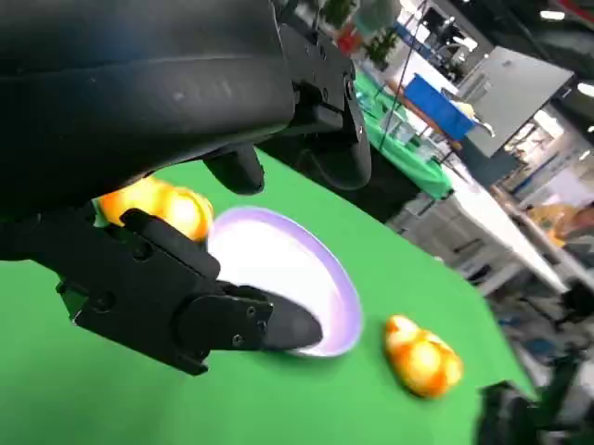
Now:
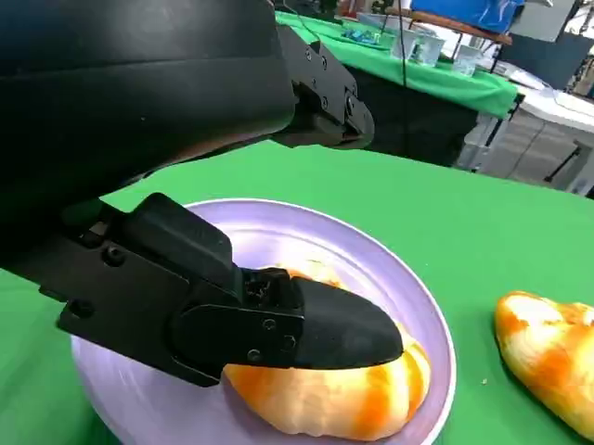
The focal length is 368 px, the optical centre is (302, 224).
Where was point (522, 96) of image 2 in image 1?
[454, 191]
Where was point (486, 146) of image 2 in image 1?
[418, 216]
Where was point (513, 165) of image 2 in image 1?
[434, 232]
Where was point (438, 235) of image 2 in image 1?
[369, 272]
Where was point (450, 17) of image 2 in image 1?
[427, 113]
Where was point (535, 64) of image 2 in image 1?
[475, 163]
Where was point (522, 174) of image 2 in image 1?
[439, 241]
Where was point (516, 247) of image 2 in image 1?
[409, 294]
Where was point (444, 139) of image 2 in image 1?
[390, 199]
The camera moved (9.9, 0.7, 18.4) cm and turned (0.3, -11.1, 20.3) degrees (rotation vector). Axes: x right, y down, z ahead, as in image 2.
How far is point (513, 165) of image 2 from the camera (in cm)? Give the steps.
In image 1: (434, 232)
Lens distortion: small
With the camera's turn undone = (434, 232) rotated by (-0.3, 11.1, -20.3) degrees = (514, 171)
Disparity in y = 171 - 165 = 6 px, too small to triangulate
Depth by eye ≈ 308.8 cm
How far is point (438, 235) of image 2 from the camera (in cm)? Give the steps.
In image 1: (369, 272)
Lens distortion: small
With the camera's turn undone = (369, 272) rotated by (-0.3, 11.1, -20.3) degrees = (459, 236)
Disparity in x = 459 - 438 = 21 px
Pixels from centre = 459 - 302 = 157 px
Depth = (focal length · move right - pixels from centre · move ahead) / disparity = (368 · 9.9 - 157 · 18.4) / 21 = (3643.2 - 2888.8) / 21 = 754.4 / 21 = 35.9 cm
